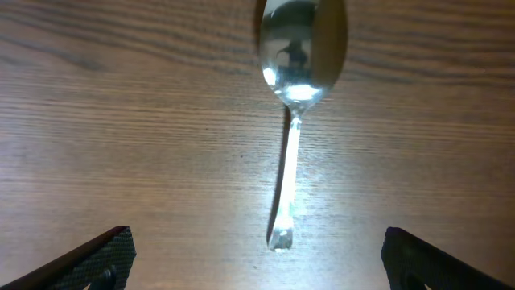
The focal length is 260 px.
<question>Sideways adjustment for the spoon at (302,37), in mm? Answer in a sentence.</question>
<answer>To line the gripper up with the spoon at (302,37), it needs to move 23 millimetres to the right.</answer>
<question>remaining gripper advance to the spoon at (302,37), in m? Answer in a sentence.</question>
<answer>In the gripper's forward direction, the gap from the tips to the spoon at (302,37) measures 0.067 metres.</answer>
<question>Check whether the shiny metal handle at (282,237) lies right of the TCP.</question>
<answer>Yes.</answer>
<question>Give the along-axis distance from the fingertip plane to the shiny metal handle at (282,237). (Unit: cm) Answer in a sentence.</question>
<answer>Looking down the gripper's axis, the fingertips are behind the shiny metal handle at (282,237) by 7.9 centimetres.</answer>
